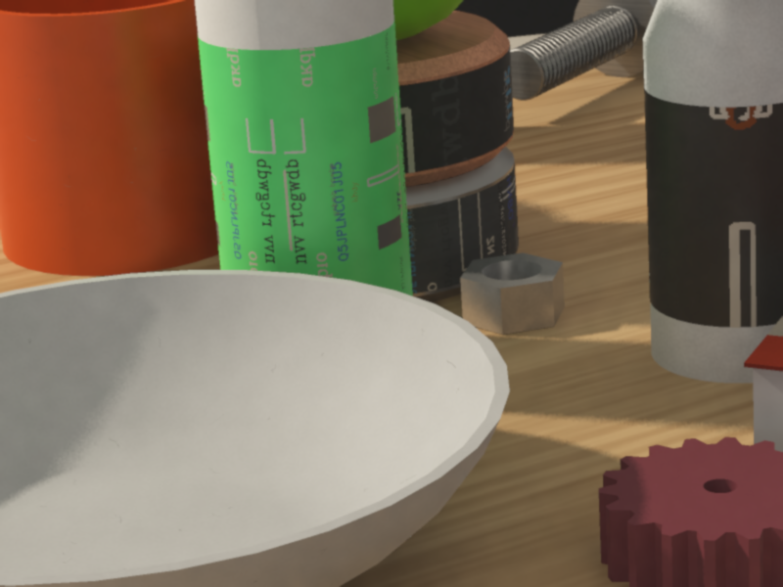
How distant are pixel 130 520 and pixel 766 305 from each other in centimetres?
16.8

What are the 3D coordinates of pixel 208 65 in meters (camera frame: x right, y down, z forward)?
(-0.045, -0.057, 0.526)

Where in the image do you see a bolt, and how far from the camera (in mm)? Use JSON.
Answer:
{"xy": [583, 47], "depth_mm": 789}

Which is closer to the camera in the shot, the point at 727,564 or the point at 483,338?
the point at 727,564

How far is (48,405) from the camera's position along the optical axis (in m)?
0.511

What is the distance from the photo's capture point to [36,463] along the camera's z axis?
1.638ft

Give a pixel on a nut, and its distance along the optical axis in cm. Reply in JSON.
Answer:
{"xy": [513, 293], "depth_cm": 57.3}

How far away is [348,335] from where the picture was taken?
50.6cm

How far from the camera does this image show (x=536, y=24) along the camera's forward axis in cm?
109.8

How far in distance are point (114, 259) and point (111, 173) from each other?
2.7 centimetres

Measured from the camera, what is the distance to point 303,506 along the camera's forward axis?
47.3cm

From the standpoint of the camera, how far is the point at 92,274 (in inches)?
25.42

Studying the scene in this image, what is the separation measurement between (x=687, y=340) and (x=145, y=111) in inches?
7.39

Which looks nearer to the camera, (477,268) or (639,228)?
(477,268)

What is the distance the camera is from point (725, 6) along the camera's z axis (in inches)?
19.94

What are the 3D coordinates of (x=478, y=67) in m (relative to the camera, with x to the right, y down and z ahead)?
(0.024, -0.063, 0.590)

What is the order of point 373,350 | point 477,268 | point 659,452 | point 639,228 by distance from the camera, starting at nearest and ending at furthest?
point 659,452
point 373,350
point 477,268
point 639,228

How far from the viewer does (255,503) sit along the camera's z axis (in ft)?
1.561

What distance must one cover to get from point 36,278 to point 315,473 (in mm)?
191
